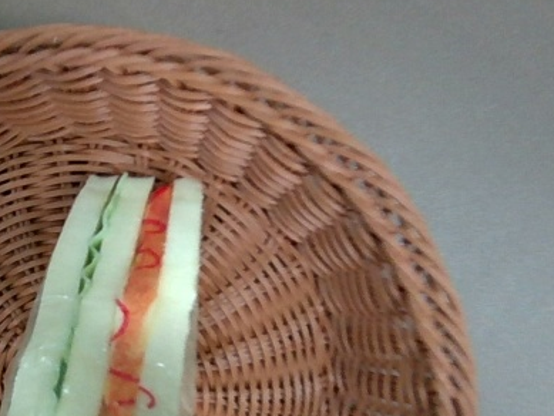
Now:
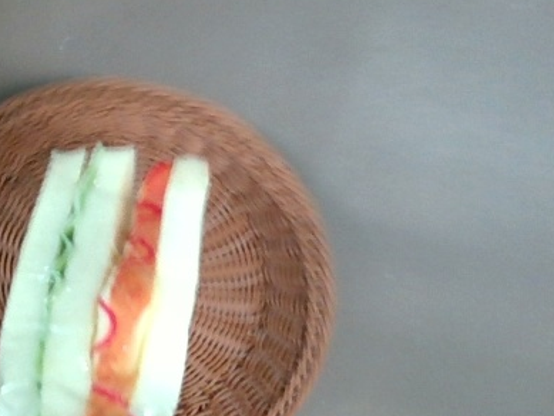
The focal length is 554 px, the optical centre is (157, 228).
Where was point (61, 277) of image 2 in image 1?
moved
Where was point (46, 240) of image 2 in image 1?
moved
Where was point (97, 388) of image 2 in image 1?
moved
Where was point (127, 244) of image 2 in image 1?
moved
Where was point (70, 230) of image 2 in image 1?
moved
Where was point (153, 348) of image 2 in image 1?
moved
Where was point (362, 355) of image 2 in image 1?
out of view
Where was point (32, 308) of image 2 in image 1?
moved
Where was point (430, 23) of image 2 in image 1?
out of view
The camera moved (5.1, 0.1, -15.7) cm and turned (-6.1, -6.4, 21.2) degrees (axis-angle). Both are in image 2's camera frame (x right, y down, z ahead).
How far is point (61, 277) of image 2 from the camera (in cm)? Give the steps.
Same point in image 1: it moved, so can't triangulate
Depth ~ 12.4 cm
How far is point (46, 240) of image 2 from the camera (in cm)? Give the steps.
Same point in image 1: it moved, so can't triangulate
Depth ~ 13.1 cm
